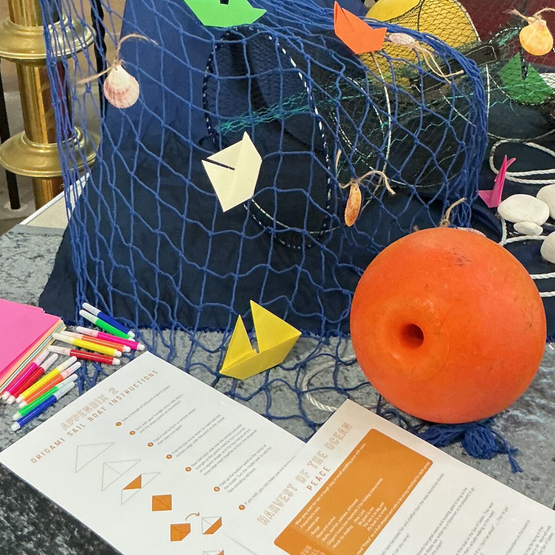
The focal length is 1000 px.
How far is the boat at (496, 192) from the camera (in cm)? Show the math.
Opposite edges: (515, 158), (483, 200)
Physical size ≈ 7.4 cm
Size in pixels = sqrt((515 - 483)^2 + (200 - 158)^2) = 53 px
Depth = focal length * physical size / size in pixels = 1000 * 7.4 / 53 = 139.6 cm
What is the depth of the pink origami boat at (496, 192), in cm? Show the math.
Opposite edges: (515, 158), (483, 201)
Physical size ≈ 7.4 cm
Size in pixels = sqrt((515 - 483)^2 + (201 - 158)^2) = 54 px
Depth = focal length * physical size / size in pixels = 1000 * 7.4 / 54 = 137.0 cm
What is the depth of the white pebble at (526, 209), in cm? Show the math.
Opposite edges: (498, 207), (549, 210)
Physical size ≈ 7.0 cm
Size in pixels = sqrt((549 - 498)^2 + (210 - 207)^2) = 51 px
Depth = focal length * physical size / size in pixels = 1000 * 7.0 / 51 = 137.3 cm
